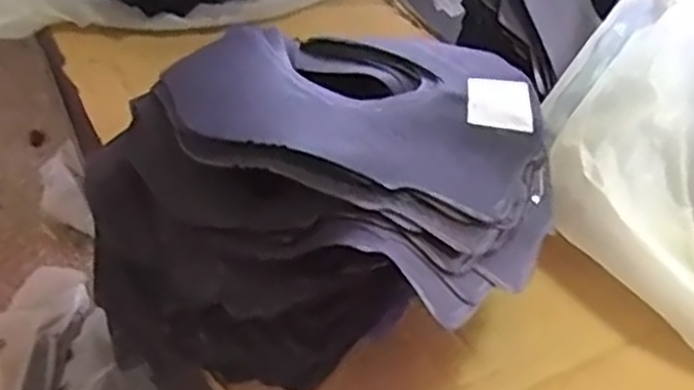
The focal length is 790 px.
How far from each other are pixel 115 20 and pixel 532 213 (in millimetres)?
396

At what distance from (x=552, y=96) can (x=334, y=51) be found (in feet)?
0.45

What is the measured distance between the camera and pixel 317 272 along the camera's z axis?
33.2 cm

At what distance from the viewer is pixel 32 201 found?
1.59 metres

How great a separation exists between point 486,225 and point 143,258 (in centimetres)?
18.9

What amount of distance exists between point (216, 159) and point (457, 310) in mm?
127

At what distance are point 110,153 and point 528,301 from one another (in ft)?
0.84

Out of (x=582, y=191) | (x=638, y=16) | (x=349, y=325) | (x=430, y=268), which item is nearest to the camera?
(x=430, y=268)

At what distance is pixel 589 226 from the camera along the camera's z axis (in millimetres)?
436

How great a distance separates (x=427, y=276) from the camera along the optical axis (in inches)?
12.45

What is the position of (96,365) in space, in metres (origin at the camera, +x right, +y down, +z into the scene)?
(-0.348, 0.238, 1.119)

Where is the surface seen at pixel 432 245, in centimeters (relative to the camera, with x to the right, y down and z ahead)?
(3.5, 2.1, 32.1)

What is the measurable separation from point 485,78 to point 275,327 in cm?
16.6

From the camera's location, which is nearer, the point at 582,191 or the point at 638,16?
the point at 582,191

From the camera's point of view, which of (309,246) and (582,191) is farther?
(582,191)

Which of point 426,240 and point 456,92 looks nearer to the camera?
point 426,240

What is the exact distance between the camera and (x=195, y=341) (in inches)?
15.67

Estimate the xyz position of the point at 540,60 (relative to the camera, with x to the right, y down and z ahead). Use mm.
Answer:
(124, -86, 501)

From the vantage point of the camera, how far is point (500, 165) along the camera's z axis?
0.35 m

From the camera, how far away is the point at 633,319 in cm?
44.1

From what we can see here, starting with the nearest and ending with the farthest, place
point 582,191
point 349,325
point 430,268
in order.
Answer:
point 430,268 < point 349,325 < point 582,191

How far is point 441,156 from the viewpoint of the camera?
1.175ft

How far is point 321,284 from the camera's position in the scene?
338 millimetres
